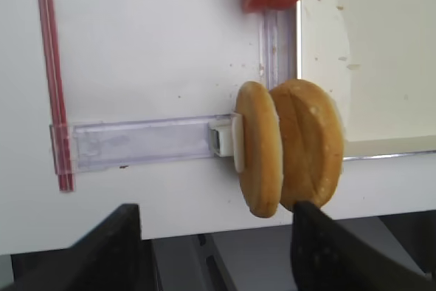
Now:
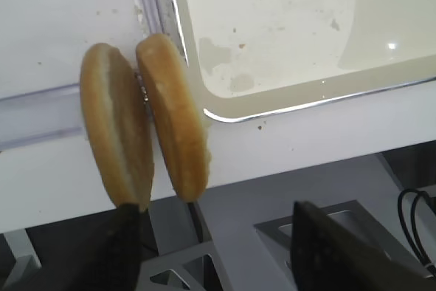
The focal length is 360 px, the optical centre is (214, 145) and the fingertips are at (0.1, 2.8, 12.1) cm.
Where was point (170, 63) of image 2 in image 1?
[319, 94]
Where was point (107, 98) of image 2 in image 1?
[275, 113]
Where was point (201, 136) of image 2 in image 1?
[342, 150]
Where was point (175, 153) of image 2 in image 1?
[319, 162]
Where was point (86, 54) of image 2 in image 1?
[244, 86]
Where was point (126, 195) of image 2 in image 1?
[277, 191]
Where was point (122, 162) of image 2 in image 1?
[281, 163]
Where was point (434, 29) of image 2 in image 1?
out of view
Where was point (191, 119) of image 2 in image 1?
[337, 135]
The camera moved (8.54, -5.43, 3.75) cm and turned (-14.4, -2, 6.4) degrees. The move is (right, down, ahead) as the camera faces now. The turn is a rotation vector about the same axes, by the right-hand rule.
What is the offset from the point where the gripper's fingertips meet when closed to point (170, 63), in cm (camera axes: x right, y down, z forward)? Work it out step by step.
Same point in image 1: (319, 94)
Lens distortion: small
Without the rotation = (319, 94) rotated by (14.4, 2, -6.4) degrees = (329, -18)
Parallax in x = 329 - 170 = 159 px
Pixels from centre = 329 - 214 = 115 px
Depth = (focal length * move right - pixels from centre * move ahead) / parallax = (360 * 8.54 - 115 * 3.75) / 159 = (3074.4 - 431.25) / 159 = 2643.15 / 159 = 16.6 cm
Right of the camera = (x - centre x) * depth / focal length = (170 - 214) * 16.6 / 360 = -2.0 cm
Down from the camera = (y - centre y) * depth / focal length = (63 - 145) * 16.6 / 360 = -3.8 cm
Offset = (right, down, depth) - fingertips = (-2.0, -3.8, 16.6) - (0.1, 2.8, 12.1) = (-2.1, -6.6, 4.5) cm
Would closing now pinch that exact spot? no
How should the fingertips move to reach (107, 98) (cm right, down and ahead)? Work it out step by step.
Same point in image 1: (275, 113)
Lens distortion: small
Without the rotation = (275, 113) rotated by (14.4, 2, -6.4) degrees = (283, 9)
Parallax in x = 283 - 107 = 176 px
Pixels from centre = 283 - 214 = 69 px
Depth = (focal length * move right - pixels from centre * move ahead) / parallax = (360 * 8.54 - 69 * 3.75) / 176 = (3074.4 - 258.75) / 176 = 2815.65 / 176 = 16.0 cm
Right of the camera = (x - centre x) * depth / focal length = (107 - 214) * 16.0 / 360 = -4.8 cm
Down from the camera = (y - centre y) * depth / focal length = (98 - 145) * 16.0 / 360 = -2.1 cm
Offset = (right, down, depth) - fingertips = (-4.8, -2.1, 16.0) - (0.1, 2.8, 12.1) = (-4.9, -4.9, 3.9) cm
Would closing now pinch that exact spot? no
